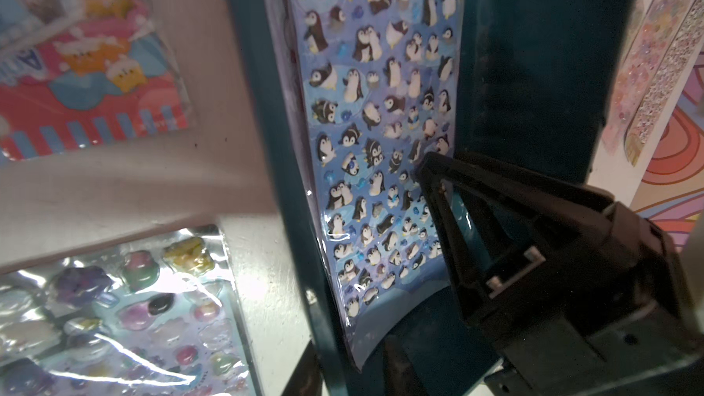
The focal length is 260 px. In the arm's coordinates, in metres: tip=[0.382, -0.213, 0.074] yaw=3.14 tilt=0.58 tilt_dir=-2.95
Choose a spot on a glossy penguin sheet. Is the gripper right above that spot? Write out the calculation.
Glossy penguin sheet: pixel (113, 354)
Where the gripper would land: (294, 271)
Offset right in the picture ≈ -0.078 m
Offset up in the picture ≈ -0.010 m
Picture right, in the arm's axes = (cos(yaw), sin(yaw)) = (cos(3.14), sin(3.14)) = (-1.000, 0.002)
Picture up, in the arm's axes = (-sin(yaw), cos(yaw)) = (-0.002, -1.000)
Move = offset right · picture right + offset up · picture up = -0.078 · (-1.000, 0.002) + (-0.010) · (-0.002, -1.000) = (0.078, 0.010) m
Goal = tip + move = (0.382, -0.213) + (0.078, 0.010) = (0.460, -0.203) m
Length of the move = √(0.078² + 0.010²) = 0.079 m
Lined up (within 0.02 m)? 0.079 ≥ 0.02, so no
